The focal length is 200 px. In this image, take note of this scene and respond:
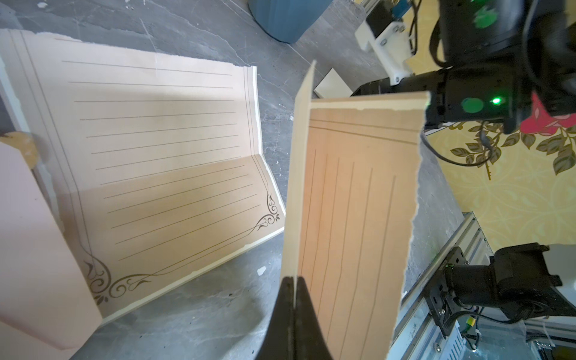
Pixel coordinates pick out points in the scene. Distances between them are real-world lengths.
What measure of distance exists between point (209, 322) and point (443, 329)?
1.231 feet

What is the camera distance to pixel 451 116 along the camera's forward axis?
19.0 cm

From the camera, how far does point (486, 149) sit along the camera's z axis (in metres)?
0.568

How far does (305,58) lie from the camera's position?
0.388m

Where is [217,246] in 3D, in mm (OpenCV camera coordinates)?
(-70, 65, 193)

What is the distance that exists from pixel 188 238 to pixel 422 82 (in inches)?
10.70

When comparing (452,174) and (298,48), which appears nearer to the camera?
(298,48)

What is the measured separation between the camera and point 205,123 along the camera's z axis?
209mm

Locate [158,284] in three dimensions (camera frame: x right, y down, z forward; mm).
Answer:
(-105, 83, 161)

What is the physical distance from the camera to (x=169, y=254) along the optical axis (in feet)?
0.563

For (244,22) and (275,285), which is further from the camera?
(244,22)

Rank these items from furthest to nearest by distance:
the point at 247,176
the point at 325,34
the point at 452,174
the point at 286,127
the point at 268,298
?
the point at 452,174
the point at 325,34
the point at 286,127
the point at 247,176
the point at 268,298

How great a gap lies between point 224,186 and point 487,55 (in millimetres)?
250

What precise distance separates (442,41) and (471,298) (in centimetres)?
39.8

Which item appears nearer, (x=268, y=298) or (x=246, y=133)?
(x=268, y=298)

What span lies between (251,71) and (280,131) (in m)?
0.085

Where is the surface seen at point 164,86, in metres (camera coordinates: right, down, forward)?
(-0.111, -0.072, 0.177)

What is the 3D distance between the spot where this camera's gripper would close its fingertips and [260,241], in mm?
123

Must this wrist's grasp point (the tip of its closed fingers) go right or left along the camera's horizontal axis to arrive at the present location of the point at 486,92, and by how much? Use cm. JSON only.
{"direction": "right", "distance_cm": 16.2}

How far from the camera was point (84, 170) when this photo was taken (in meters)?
0.158

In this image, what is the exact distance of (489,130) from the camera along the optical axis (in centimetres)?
55.7

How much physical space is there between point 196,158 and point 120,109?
2.76 inches

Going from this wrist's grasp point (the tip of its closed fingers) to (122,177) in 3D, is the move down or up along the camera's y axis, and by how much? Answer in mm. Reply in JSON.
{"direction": "up", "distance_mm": 48}

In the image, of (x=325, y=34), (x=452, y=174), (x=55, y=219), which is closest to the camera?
(x=55, y=219)

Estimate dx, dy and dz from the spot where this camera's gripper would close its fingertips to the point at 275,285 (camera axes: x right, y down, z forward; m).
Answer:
(-0.015, 0.059, 0.117)

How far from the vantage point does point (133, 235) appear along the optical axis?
163mm

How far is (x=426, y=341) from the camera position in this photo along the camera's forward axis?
12.02 inches
